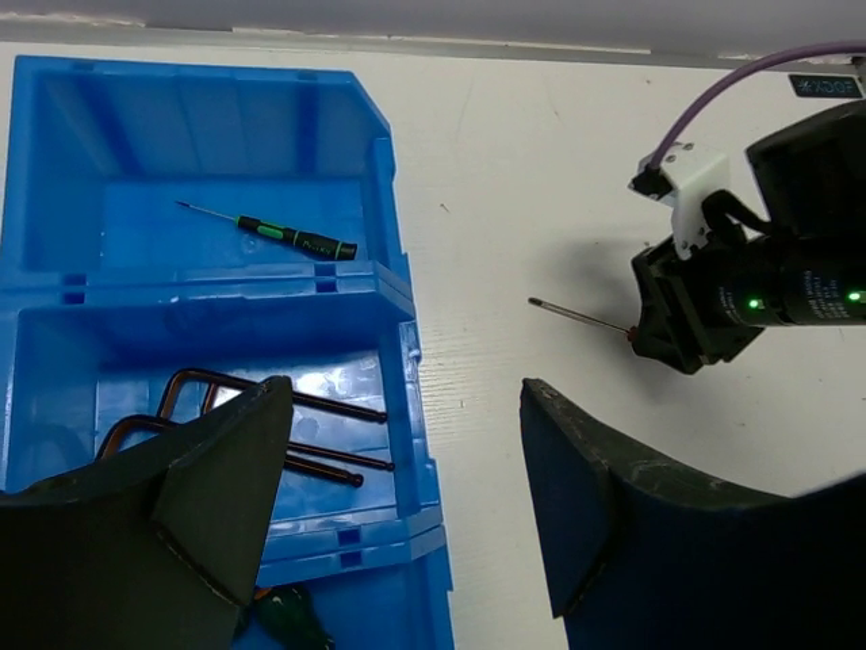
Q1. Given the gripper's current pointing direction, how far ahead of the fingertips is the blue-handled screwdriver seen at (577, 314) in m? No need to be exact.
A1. Approximately 0.23 metres.

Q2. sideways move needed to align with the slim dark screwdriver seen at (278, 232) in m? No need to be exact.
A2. 0.11 metres left.

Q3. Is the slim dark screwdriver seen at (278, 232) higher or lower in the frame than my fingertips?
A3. Higher.

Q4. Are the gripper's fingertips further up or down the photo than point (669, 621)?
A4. Up.

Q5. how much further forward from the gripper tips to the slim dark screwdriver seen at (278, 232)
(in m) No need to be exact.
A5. Approximately 0.25 metres.

